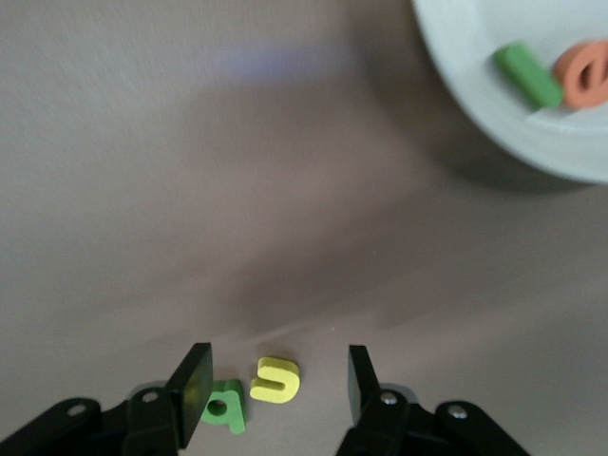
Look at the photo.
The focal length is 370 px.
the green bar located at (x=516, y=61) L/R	right
